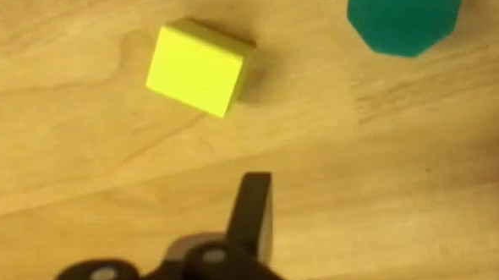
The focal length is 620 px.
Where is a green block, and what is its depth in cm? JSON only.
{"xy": [404, 3], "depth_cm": 20.9}
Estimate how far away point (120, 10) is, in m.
0.268
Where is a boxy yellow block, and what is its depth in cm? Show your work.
Pixel: (197, 70)
Opposite edges: (155, 49), (241, 83)
Span in the image = sqrt((241 - 155)^2 + (83 - 49)^2) = 92 px
Physical span: about 3.6 cm
Depth = focal length * physical span / span in the image = 620 * 3.6 / 92 = 24.3 cm
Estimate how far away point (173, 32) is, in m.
0.239
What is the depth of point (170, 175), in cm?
30.2
